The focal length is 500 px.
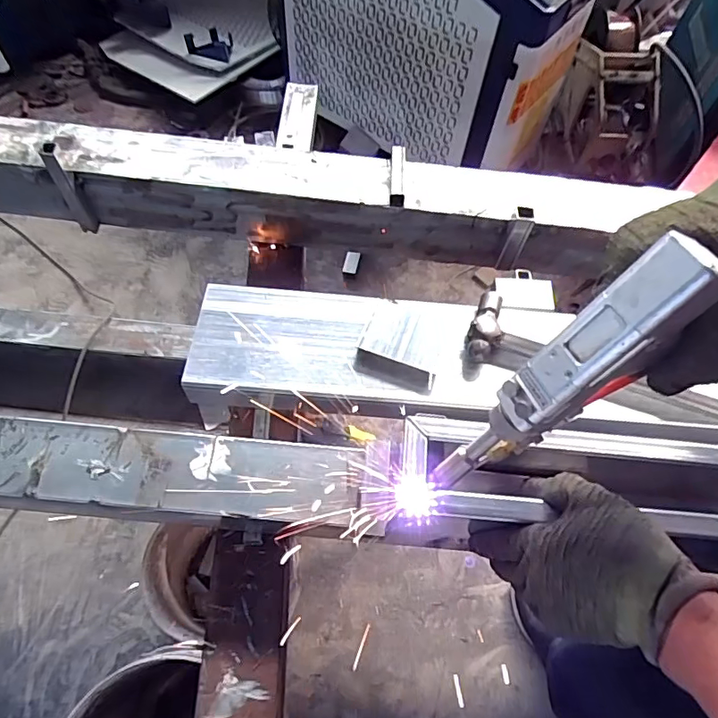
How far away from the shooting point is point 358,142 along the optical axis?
1.722 metres

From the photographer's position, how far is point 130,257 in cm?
150.6

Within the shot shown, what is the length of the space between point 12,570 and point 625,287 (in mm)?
1316

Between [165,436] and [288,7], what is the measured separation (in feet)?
5.021

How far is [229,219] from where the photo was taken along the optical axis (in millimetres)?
722

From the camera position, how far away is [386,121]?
161.6 cm

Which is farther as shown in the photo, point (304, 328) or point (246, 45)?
point (246, 45)

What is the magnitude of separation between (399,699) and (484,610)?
0.834 ft

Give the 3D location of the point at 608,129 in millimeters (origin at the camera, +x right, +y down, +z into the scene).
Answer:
(764, -704, 1537)

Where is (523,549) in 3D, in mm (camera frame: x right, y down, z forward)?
(126, 146, 384)

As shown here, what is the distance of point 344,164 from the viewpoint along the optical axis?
2.383ft

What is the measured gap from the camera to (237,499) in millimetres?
482

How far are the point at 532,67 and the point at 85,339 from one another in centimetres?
128.8

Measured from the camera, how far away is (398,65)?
1445mm

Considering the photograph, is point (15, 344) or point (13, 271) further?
point (13, 271)

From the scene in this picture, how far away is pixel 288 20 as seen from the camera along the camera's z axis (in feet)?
5.141

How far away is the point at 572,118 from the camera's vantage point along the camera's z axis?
1.691 metres

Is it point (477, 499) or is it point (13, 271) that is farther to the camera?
point (13, 271)

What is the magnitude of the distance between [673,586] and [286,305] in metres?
0.477

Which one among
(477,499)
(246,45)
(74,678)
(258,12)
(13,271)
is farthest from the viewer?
(258,12)

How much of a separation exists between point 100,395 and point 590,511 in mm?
1237

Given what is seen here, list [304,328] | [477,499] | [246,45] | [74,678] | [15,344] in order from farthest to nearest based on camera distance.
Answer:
1. [246,45]
2. [15,344]
3. [74,678]
4. [304,328]
5. [477,499]

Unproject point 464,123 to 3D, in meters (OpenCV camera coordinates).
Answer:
(0.309, -0.687, 1.466)
